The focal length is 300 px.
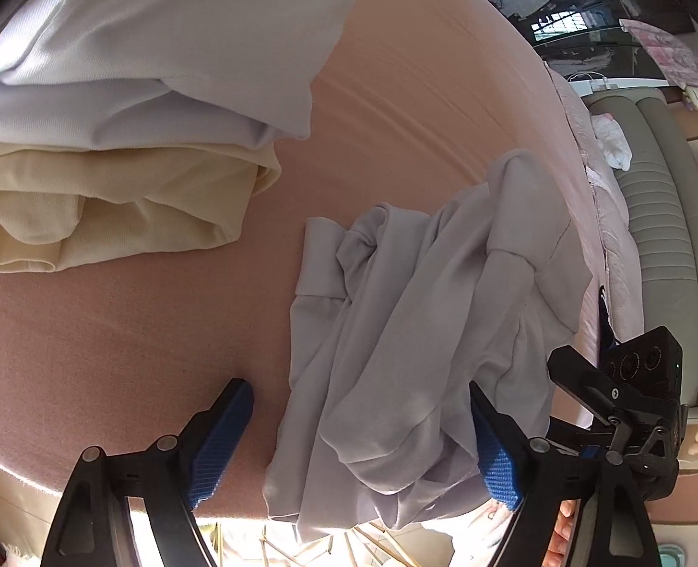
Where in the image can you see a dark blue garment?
[605,320]

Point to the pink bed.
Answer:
(115,334)

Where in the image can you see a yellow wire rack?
[307,559]

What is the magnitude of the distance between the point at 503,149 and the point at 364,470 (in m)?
0.311

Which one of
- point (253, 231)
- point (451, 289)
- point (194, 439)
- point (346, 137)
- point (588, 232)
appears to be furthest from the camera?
point (588, 232)

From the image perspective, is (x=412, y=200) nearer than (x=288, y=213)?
No

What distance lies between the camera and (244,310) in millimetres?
109

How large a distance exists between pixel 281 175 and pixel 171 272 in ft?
0.207

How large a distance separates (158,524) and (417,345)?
0.266 ft

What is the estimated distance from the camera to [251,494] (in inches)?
3.80

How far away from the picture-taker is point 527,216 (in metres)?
0.085

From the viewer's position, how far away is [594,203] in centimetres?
59.5

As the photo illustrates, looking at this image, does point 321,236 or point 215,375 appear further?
point 321,236

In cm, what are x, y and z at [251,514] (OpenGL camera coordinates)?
(-4.2, -9.7, -9.4)

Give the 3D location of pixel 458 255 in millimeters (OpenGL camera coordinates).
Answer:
(35, 9, -92)

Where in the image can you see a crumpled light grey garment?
(428, 310)

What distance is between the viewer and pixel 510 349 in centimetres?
9.8

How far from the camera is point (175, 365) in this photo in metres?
0.092

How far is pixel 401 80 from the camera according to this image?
187mm

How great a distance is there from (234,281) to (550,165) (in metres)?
0.476

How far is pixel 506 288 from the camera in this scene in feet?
0.275

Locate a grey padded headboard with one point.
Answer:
(667,261)
